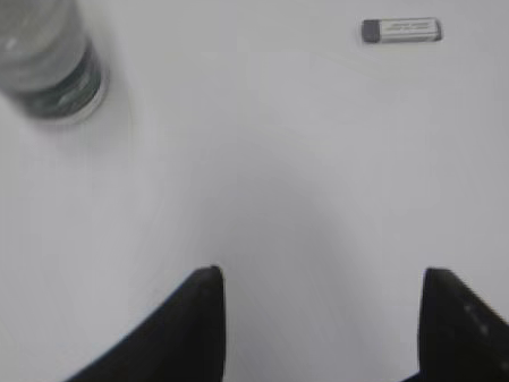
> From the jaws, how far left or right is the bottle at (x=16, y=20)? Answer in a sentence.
Relative to the jaws, the side-to-side position of the bottle at (x=16, y=20) is 13.6 cm to the left.
